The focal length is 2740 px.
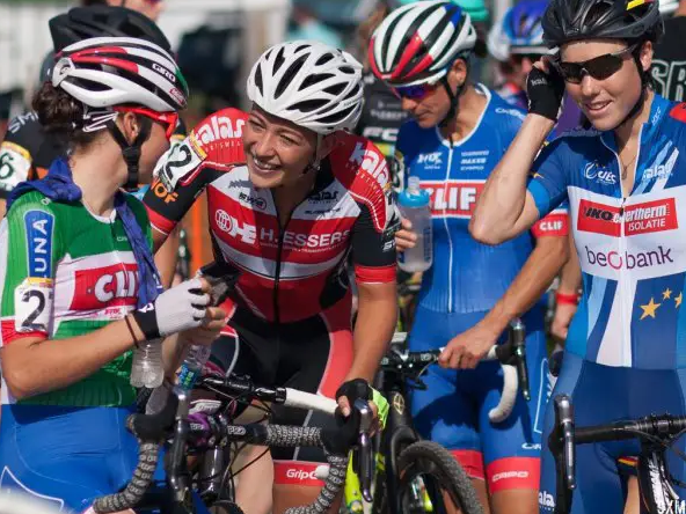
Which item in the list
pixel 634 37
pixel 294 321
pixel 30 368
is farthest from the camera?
pixel 294 321

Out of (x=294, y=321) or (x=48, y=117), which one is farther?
(x=294, y=321)

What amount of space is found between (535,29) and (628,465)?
749cm

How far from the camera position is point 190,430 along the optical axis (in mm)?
8070

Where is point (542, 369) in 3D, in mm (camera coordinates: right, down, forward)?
(927, 524, 12695)

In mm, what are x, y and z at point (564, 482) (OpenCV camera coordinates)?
(640, 650, 7886)

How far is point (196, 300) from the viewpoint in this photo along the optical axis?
786 cm

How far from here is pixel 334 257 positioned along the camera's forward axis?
10.7 meters

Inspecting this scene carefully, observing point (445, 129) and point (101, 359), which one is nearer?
point (101, 359)

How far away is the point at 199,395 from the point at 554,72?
1.77m

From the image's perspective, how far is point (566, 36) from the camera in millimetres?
9250

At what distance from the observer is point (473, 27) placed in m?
13.7

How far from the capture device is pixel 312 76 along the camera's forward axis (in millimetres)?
9805

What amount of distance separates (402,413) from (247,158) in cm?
260

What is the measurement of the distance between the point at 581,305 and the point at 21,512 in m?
5.87

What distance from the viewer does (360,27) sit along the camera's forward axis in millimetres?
17391

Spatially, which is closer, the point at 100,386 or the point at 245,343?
the point at 100,386

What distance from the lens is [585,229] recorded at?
953 cm

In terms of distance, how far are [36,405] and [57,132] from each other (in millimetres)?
992

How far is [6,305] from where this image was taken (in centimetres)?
788

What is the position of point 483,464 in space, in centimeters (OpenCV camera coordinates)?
(64, 95, 1251)

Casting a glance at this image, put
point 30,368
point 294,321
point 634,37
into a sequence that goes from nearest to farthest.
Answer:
1. point 30,368
2. point 634,37
3. point 294,321

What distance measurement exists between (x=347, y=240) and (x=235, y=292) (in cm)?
83
